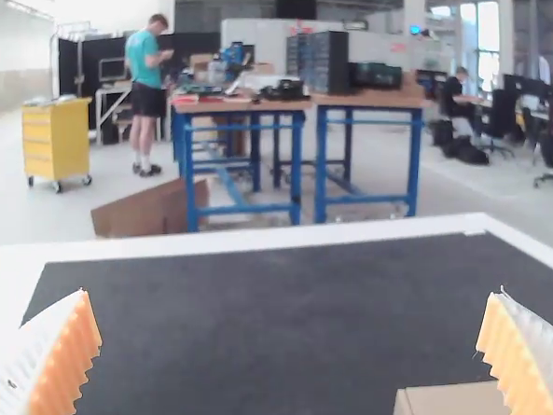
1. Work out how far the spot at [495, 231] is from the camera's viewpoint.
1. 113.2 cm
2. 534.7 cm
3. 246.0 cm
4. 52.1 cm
1
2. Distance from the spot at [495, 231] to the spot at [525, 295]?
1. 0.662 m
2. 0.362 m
2
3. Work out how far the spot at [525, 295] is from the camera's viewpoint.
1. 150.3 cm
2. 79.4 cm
2
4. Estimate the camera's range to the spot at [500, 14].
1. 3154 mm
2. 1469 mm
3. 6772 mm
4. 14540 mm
3
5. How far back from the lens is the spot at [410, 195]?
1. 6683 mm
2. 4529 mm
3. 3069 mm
3
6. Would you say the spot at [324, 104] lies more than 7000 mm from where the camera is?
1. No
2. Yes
1
